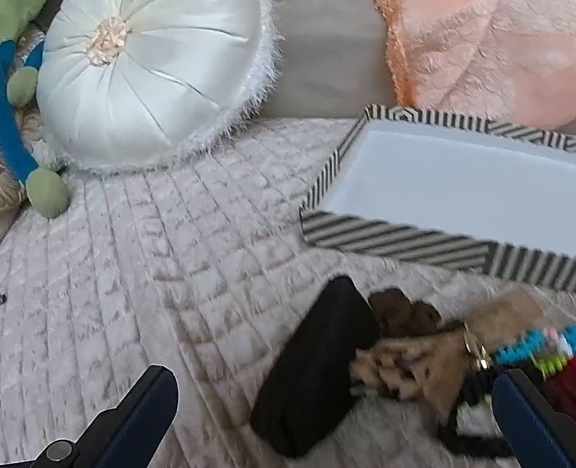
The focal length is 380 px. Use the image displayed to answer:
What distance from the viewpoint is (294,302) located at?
277 mm

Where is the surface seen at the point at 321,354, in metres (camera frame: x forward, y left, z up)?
(0.180, -0.016, -0.059)

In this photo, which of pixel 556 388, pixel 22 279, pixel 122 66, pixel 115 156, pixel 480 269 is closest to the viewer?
pixel 556 388

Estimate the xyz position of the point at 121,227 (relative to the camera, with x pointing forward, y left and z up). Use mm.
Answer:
(388, 180, 10)

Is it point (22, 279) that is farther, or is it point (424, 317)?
point (22, 279)

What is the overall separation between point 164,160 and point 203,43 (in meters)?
0.154

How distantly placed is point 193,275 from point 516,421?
0.273 metres

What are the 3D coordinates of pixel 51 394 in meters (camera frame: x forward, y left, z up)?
(0.235, 0.187, -0.116)

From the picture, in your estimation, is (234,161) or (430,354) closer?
(430,354)

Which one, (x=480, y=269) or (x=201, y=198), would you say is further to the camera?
(x=201, y=198)

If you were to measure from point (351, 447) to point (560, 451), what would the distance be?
0.144m

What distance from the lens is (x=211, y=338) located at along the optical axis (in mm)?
258

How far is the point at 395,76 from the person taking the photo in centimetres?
46.4

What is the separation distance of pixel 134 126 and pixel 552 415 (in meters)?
0.487

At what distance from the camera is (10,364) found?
26.4cm

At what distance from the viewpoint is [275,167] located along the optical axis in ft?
1.440

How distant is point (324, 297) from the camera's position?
213 millimetres

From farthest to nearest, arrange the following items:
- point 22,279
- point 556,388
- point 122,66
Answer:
1. point 122,66
2. point 22,279
3. point 556,388

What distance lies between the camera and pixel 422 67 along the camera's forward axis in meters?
0.465

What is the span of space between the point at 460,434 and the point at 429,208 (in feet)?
0.709

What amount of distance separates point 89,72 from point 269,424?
50.0 cm

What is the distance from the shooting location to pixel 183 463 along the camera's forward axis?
0.612 feet

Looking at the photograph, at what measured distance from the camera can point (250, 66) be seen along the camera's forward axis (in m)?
0.446
